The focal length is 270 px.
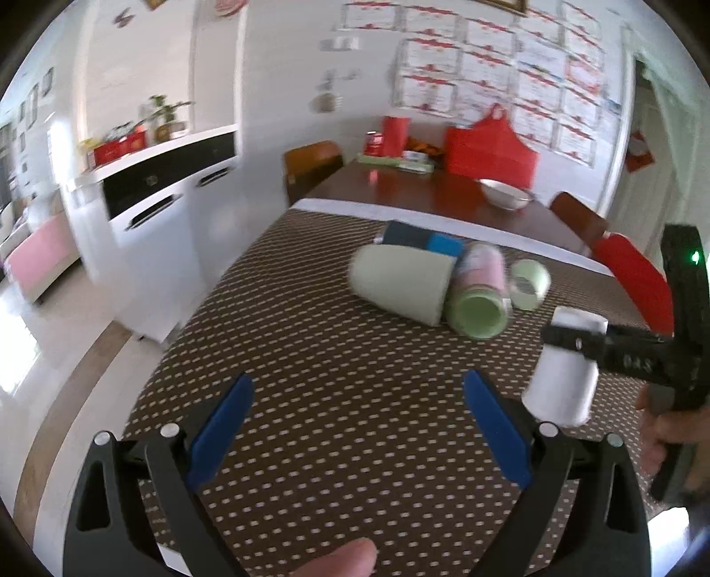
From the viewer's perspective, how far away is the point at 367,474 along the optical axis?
17.8cm

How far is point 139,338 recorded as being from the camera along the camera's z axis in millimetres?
1116

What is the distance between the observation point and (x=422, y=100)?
102.5cm

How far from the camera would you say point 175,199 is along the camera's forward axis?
952 mm

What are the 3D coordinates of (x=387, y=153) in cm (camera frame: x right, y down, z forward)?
(13.1, -63.1, 107.7)

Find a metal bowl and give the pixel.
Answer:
[505,193]

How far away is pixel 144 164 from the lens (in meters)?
0.707

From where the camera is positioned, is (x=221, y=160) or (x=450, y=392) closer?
(x=450, y=392)

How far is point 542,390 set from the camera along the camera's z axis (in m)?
0.154

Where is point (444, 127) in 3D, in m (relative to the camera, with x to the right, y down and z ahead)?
(0.423, -0.820, 1.089)

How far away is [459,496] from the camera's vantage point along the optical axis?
16.2cm

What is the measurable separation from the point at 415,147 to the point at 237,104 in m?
1.007

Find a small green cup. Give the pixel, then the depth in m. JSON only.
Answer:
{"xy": [528, 282], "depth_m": 0.327}

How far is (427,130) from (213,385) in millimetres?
1350

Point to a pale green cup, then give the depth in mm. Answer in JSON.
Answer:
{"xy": [400, 282], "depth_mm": 283}

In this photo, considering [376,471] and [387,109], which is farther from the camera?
[387,109]

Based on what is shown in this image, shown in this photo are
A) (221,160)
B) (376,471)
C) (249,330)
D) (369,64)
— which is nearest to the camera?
(376,471)

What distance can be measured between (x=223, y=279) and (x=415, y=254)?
255 millimetres

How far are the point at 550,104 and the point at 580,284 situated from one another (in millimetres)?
1145

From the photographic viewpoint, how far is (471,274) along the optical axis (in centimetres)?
29.6

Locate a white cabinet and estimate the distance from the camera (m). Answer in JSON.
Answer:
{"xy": [155, 212], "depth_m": 0.849}

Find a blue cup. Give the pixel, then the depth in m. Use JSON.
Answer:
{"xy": [421, 239], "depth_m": 0.354}
